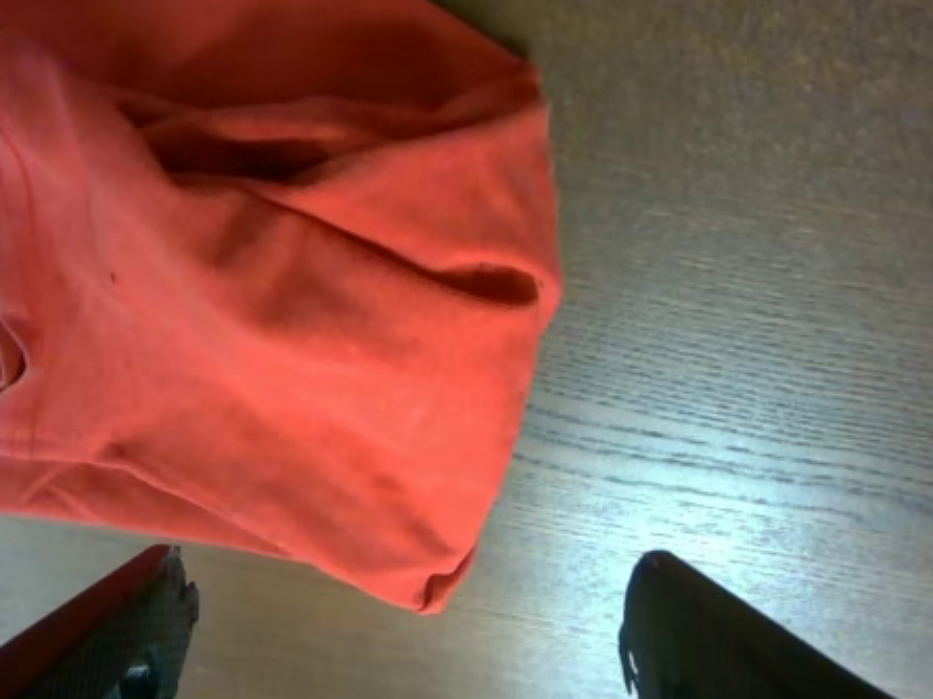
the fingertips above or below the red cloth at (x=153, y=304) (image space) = below
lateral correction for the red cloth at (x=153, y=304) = left
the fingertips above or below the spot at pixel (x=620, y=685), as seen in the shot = above
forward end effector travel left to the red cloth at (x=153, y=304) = 98 millimeters
